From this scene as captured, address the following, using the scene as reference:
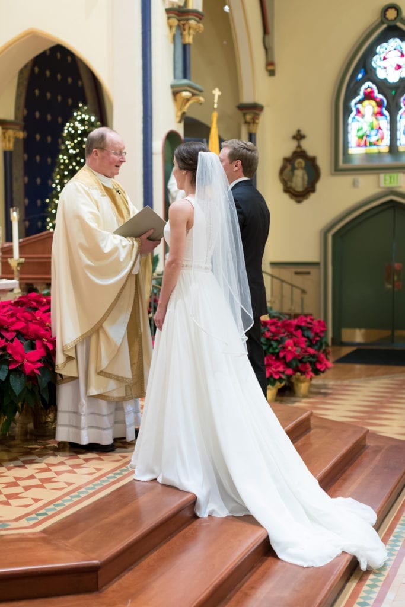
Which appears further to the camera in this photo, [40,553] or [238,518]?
[238,518]

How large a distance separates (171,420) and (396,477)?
1.98 metres

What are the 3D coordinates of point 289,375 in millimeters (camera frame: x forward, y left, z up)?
(7727, -860, -716)

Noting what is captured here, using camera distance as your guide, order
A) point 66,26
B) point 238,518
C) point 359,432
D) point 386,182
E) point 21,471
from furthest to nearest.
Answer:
point 386,182
point 66,26
point 359,432
point 21,471
point 238,518

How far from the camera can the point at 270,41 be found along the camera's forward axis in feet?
42.6

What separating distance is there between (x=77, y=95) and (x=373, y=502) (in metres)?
9.78

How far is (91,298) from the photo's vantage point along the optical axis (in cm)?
458

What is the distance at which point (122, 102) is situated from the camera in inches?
329

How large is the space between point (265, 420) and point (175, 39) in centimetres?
591

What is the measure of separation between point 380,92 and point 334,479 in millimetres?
9171

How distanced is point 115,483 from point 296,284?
9533mm

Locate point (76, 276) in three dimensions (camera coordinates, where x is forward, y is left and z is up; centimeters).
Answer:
(463, 75, 16)

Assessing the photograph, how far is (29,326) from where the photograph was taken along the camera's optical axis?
15.4 ft

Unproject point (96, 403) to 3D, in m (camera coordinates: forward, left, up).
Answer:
(4.62, 0.63, -0.59)

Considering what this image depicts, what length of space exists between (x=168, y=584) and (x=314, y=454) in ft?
7.11

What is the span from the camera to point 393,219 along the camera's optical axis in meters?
12.8

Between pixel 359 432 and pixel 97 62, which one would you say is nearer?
pixel 359 432

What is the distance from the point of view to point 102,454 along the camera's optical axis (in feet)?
15.3

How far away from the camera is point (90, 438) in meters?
4.65

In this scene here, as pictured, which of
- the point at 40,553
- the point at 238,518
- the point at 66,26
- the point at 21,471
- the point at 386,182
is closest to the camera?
the point at 40,553

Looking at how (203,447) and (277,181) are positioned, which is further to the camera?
(277,181)

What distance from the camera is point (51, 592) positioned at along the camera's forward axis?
2.96 metres

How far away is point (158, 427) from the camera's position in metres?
3.93
